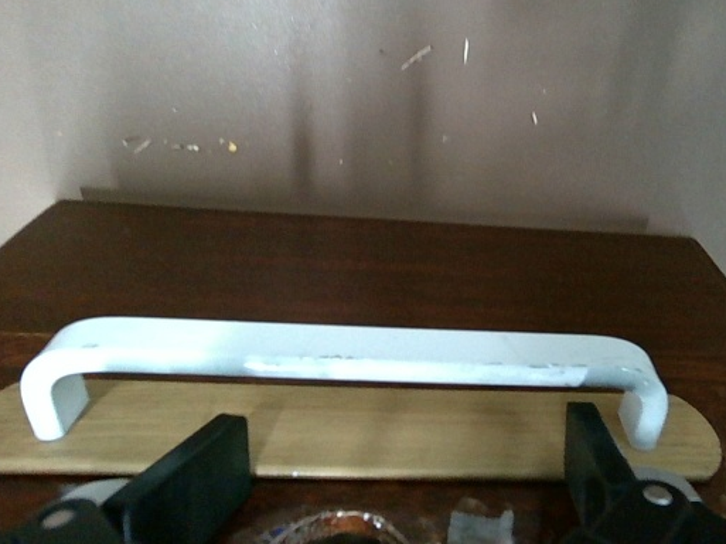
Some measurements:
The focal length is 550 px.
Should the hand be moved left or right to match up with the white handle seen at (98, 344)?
For the white handle seen at (98, 344), it's left.
